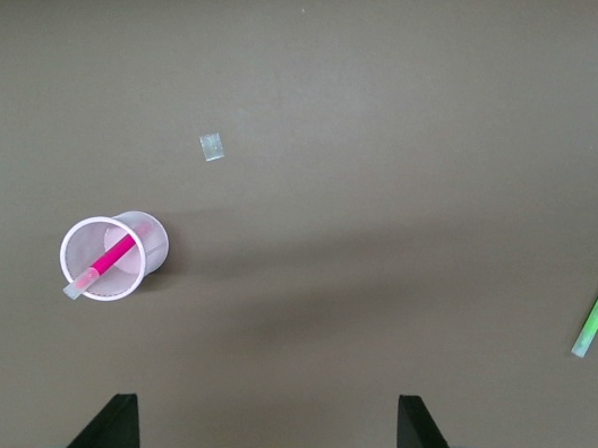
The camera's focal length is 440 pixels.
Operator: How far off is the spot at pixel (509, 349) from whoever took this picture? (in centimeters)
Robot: 57.7 centimeters
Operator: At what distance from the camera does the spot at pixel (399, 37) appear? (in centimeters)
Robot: 52.2 centimeters
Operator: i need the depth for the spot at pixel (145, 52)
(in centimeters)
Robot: 52.0 centimeters
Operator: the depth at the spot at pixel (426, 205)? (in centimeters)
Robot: 55.0 centimeters
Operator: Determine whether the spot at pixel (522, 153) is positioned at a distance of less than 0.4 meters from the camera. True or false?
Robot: false
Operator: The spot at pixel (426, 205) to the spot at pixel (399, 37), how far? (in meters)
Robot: 0.202 meters
